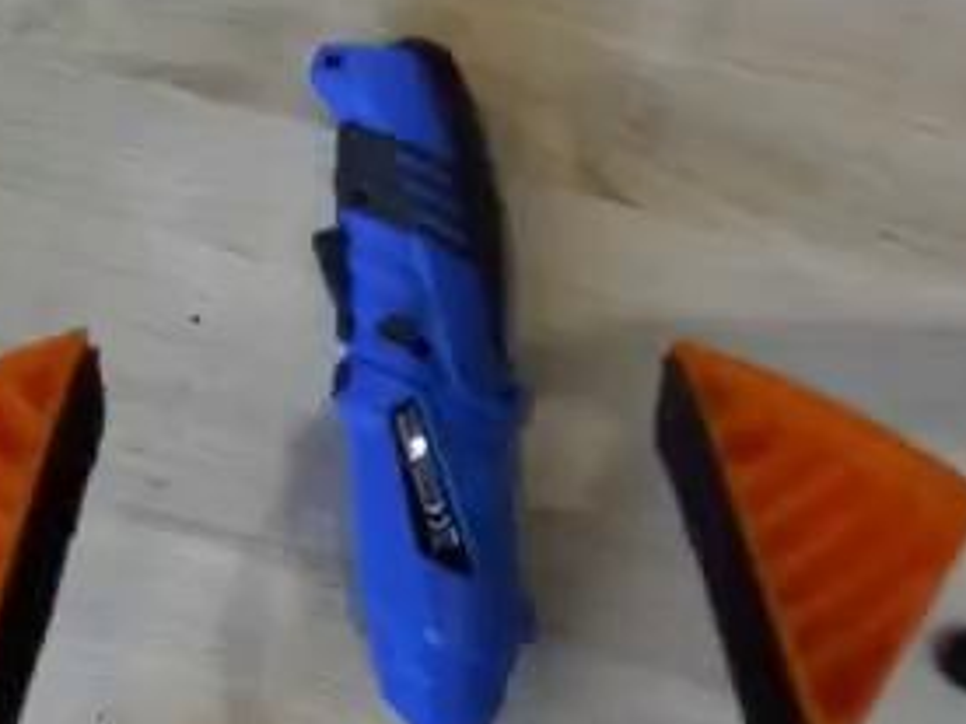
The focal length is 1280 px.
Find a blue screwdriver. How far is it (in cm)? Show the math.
Location: (428, 396)
Endpoints: (349, 433), (523, 413)
Span in pixels = sqrt((523 - 349)^2 + (433 - 413)^2) = 175 px
True span ≈ 5.0 cm
Depth = focal length * true span / span in pixels = 1280 * 5.0 / 175 = 36.6 cm
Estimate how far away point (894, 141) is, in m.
0.394
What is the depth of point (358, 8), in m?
0.409
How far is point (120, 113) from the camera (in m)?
0.413
